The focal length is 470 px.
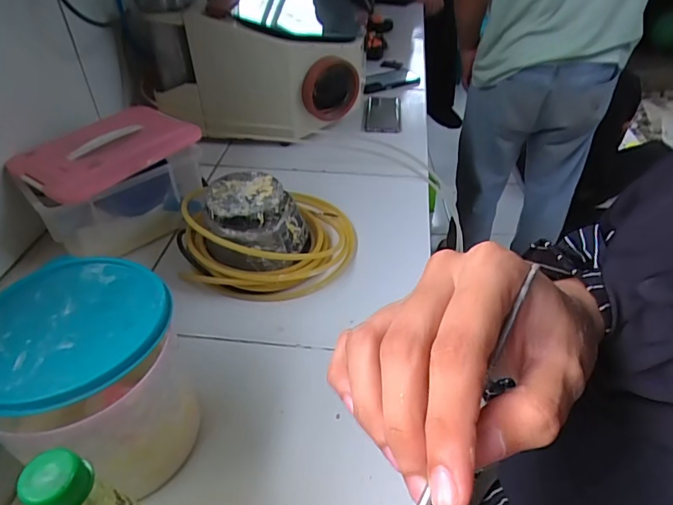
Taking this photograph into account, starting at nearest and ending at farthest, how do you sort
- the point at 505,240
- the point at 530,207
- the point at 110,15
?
the point at 110,15
the point at 530,207
the point at 505,240

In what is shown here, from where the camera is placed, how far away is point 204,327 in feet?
1.947

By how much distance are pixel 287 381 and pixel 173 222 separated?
0.329 metres

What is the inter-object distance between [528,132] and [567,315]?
1.320 metres

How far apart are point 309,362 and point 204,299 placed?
18.2 centimetres

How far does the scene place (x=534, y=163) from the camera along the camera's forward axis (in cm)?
144.3

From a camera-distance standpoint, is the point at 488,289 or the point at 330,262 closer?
the point at 488,289

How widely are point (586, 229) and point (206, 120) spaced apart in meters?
0.716

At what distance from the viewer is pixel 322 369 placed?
54.2cm

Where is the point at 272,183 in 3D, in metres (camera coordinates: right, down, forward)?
(-0.088, -0.094, 0.641)

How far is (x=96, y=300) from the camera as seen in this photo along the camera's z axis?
16.55 inches

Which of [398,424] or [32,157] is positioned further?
[32,157]

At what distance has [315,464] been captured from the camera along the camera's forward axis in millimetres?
472

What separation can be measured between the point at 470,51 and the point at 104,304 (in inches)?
51.09

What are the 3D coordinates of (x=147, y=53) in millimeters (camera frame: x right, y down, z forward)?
(-356, -376, 885)

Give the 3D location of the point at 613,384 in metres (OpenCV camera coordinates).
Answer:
(0.122, 0.058, 0.206)

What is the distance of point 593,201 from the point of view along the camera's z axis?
2.165m

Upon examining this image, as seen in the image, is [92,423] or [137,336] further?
[137,336]

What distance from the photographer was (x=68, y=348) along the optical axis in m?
0.377

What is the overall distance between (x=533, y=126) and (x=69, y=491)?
1.394 meters

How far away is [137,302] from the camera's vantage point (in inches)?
16.31

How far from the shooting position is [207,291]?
2.104 ft

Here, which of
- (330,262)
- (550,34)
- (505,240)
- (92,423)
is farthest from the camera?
(505,240)
